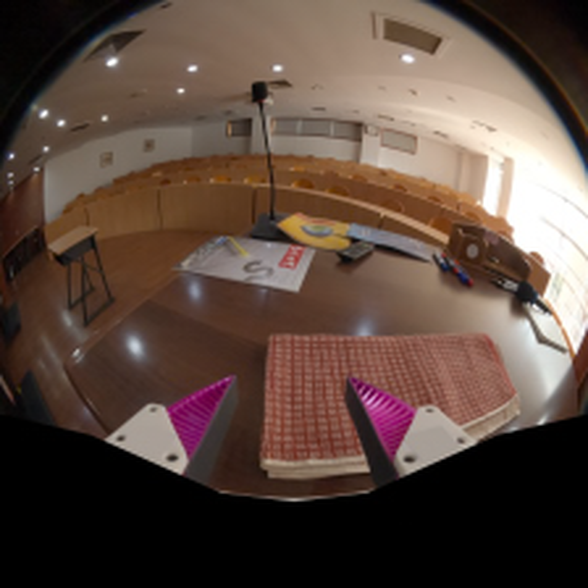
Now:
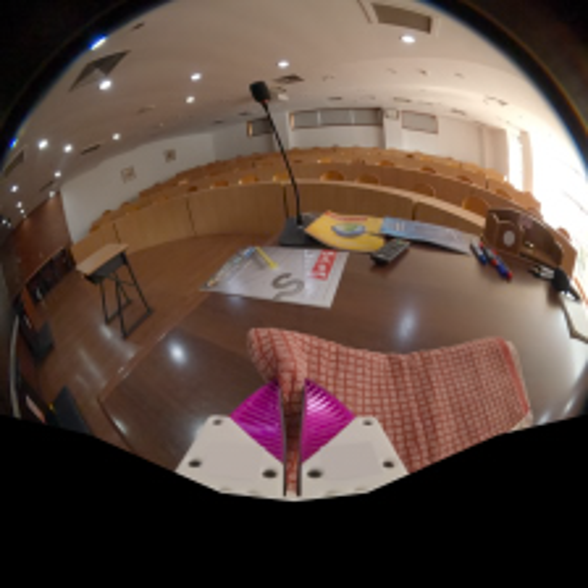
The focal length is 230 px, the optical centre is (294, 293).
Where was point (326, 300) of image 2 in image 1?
[295, 285]
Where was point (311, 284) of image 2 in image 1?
[280, 271]
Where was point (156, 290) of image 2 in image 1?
[118, 279]
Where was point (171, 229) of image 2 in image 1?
[139, 220]
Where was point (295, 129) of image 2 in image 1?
[273, 135]
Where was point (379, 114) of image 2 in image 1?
[360, 129]
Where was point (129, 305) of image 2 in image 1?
[93, 292]
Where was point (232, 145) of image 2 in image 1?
[209, 143]
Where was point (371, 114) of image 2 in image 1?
[352, 128]
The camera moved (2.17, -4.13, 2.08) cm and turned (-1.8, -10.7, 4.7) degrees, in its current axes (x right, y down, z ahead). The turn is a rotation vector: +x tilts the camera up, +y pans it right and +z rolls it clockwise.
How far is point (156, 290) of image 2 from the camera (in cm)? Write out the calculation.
In image 1: (118, 279)
Lens distortion: too large to triangulate
Estimated depth ~ 237.0 cm
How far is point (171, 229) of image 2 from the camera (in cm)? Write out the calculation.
In image 1: (139, 220)
Lens distortion: too large to triangulate
Estimated depth ~ 368.4 cm
